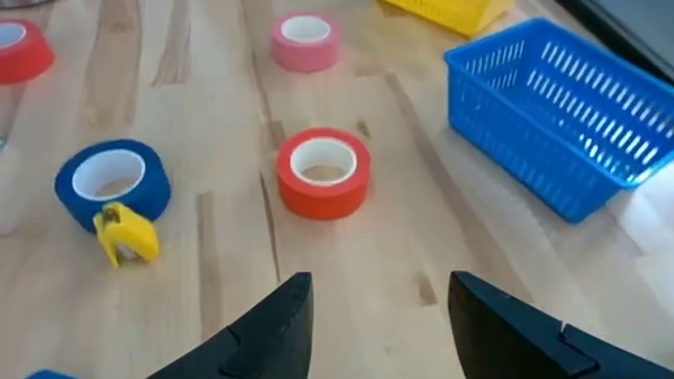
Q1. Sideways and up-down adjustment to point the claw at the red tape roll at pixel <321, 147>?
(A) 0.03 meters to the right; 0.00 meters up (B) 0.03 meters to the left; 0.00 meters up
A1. B

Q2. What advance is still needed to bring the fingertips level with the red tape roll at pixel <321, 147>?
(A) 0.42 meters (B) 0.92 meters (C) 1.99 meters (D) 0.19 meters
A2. D

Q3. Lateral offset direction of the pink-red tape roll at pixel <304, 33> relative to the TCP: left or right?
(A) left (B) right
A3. A

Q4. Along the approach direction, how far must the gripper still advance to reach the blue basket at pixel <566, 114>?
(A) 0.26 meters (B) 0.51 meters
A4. A

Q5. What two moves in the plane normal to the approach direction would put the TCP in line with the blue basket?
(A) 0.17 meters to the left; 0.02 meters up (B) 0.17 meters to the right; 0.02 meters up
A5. B

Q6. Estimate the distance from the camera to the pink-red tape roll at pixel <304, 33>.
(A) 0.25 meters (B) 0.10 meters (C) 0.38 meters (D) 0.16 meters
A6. C

